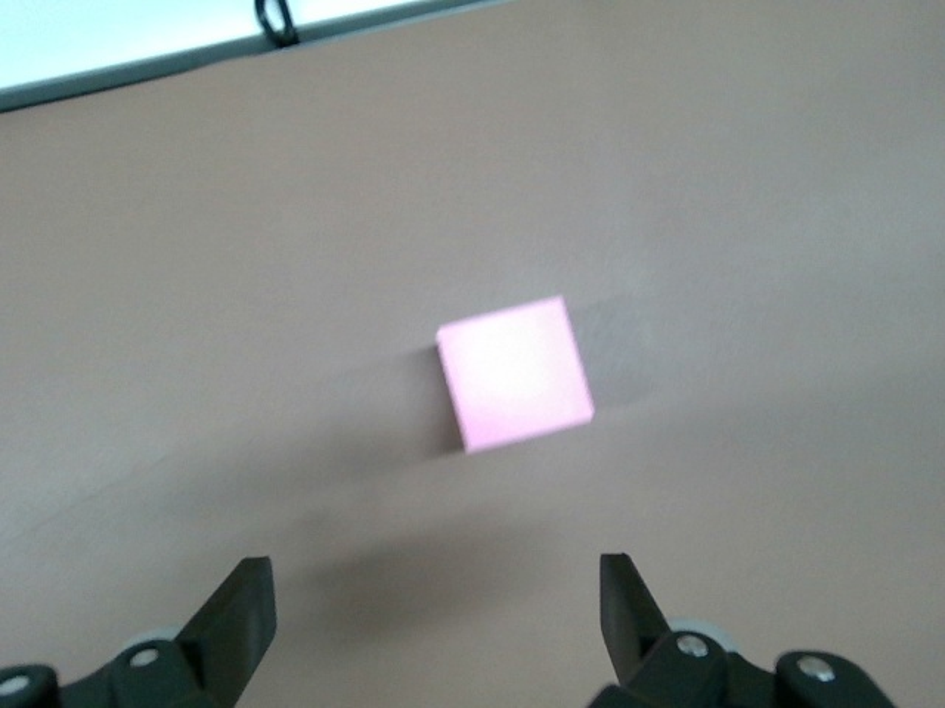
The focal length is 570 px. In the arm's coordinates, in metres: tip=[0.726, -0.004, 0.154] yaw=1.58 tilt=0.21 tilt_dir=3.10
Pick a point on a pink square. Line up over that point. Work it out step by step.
Pink square: pixel (513, 369)
Going straight down, the gripper lands at: (451, 490)
Gap right in the picture: about 0.032 m
Gap up in the picture: about 0.064 m
Picture right, in the arm's axes = (cos(yaw), sin(yaw)) = (cos(1.58), sin(1.58)) = (-0.009, 1.000)
Picture up, in the arm's axes = (-sin(yaw), cos(yaw)) = (-1.000, -0.009)
Move = gap right * picture right + gap up * picture up = 0.032 * (-0.009, 1.000) + 0.064 * (-1.000, -0.009) = (-0.064, 0.031) m
Goal = tip + move = (0.726, -0.004) + (-0.064, 0.031) = (0.662, 0.027) m
Length of the move = sqrt((-0.064)^2 + 0.031^2) = 0.071 m
Already lined up (within 0.02 m)? 0.071 >= 0.02, so no
